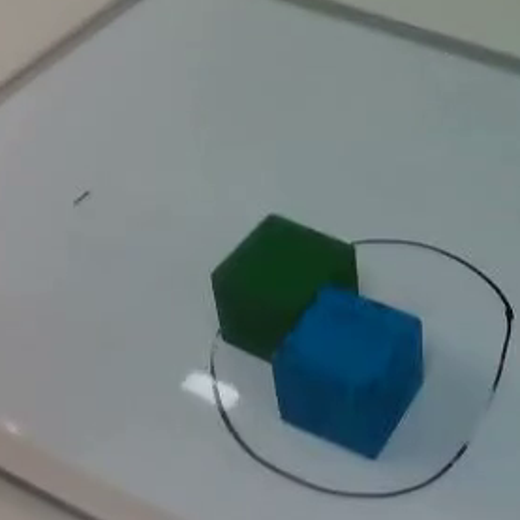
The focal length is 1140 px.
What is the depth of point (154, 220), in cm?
63.5
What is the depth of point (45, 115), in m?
0.710
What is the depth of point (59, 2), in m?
0.809
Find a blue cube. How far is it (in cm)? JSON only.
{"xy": [351, 367], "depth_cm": 48.7}
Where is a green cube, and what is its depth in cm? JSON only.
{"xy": [276, 278], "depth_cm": 52.8}
